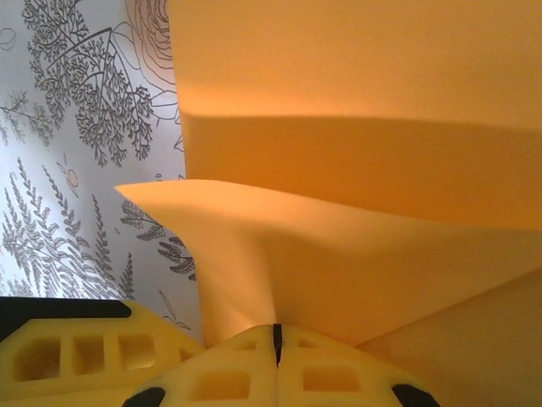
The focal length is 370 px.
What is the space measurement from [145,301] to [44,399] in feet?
0.187

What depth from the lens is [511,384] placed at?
6.4 centimetres

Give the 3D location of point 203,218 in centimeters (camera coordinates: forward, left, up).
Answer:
(9.9, 1.8, -0.4)

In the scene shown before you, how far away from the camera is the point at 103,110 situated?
124 mm

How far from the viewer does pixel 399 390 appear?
0.199 ft

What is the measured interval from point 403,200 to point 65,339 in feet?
0.295

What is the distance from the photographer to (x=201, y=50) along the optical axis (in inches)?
3.41

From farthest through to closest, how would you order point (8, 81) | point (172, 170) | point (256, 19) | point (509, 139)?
1. point (8, 81)
2. point (172, 170)
3. point (256, 19)
4. point (509, 139)

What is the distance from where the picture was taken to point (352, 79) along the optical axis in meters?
0.067

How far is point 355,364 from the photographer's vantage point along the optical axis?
7.0cm

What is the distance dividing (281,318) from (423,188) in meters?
0.049

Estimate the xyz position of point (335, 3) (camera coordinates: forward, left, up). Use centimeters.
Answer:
(6.5, -1.2, 3.6)

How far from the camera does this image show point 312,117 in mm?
74

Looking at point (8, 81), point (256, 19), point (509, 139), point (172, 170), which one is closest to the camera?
point (509, 139)

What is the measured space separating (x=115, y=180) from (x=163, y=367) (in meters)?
0.066

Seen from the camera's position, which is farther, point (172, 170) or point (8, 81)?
point (8, 81)

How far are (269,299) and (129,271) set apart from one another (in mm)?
73

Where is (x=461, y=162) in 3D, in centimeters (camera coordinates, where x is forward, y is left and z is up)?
(6.0, -3.1, 0.7)

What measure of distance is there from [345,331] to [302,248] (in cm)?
2.1

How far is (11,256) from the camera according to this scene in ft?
0.772

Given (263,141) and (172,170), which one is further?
(172,170)

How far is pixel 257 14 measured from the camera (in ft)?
0.247
